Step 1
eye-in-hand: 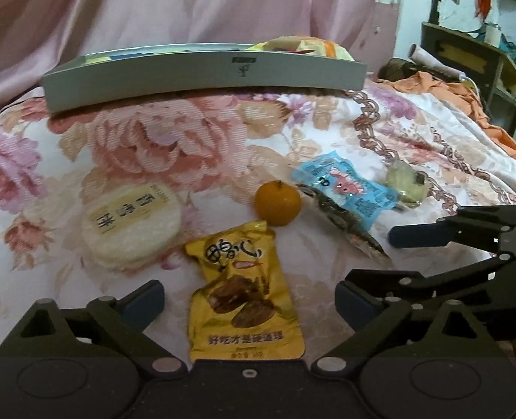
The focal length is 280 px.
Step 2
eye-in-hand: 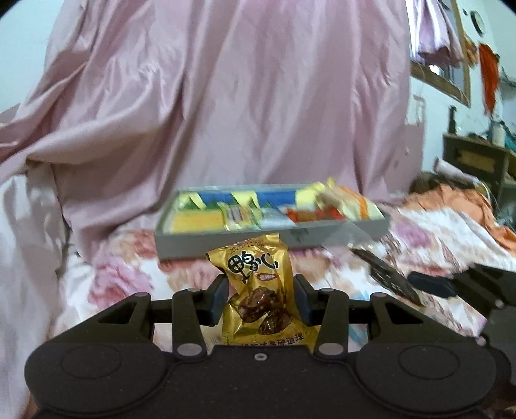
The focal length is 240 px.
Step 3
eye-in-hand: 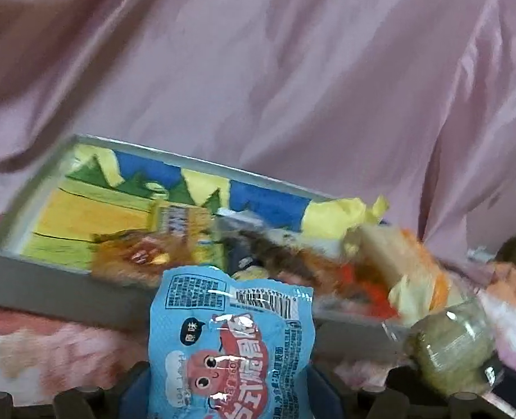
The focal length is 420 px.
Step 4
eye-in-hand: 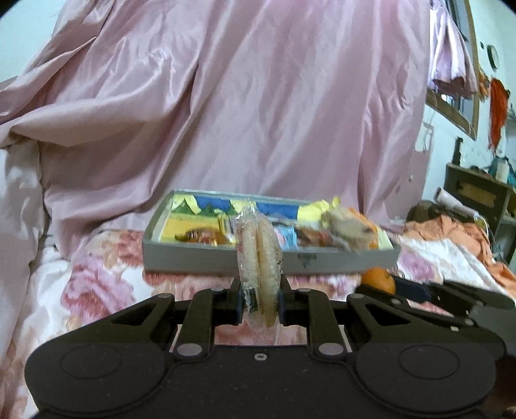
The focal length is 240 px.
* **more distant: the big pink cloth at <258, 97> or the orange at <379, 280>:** the big pink cloth
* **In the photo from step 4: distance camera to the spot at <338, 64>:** 45.7 centimeters
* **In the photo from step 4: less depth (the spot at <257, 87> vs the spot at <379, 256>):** the spot at <379, 256>
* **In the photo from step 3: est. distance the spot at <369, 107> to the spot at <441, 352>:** 42.0 centimeters
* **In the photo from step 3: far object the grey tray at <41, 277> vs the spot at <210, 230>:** the spot at <210, 230>
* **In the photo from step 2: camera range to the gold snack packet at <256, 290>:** 13.6 centimeters
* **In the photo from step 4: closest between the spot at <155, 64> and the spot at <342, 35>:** the spot at <155, 64>
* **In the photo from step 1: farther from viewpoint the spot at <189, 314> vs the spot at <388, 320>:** the spot at <189, 314>
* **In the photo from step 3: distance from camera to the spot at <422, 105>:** 58.5 centimeters
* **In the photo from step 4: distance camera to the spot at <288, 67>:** 46.9 centimeters
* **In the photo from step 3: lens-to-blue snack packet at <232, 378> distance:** 13.2 centimeters
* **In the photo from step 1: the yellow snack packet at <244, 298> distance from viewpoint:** 15.6 centimeters
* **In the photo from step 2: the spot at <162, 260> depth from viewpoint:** 29.1 centimeters
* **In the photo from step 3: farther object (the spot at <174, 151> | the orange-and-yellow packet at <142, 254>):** the spot at <174, 151>
